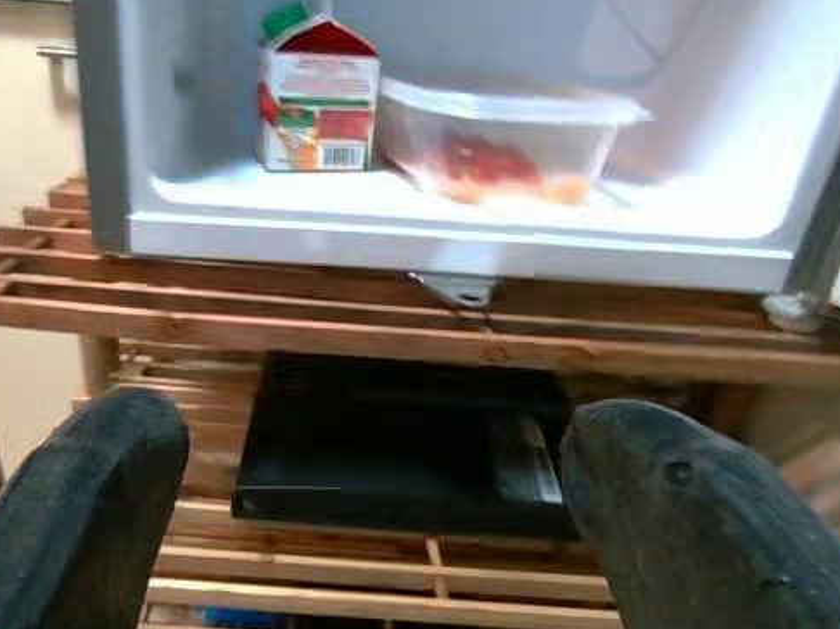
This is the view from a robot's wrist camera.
What's the range from the camera to the small carton in mm? Don't use digits.

four hundred thirty-nine millimetres

Would you mind estimating how wide the small carton is in mm? Don't use digits.

seventy-four millimetres

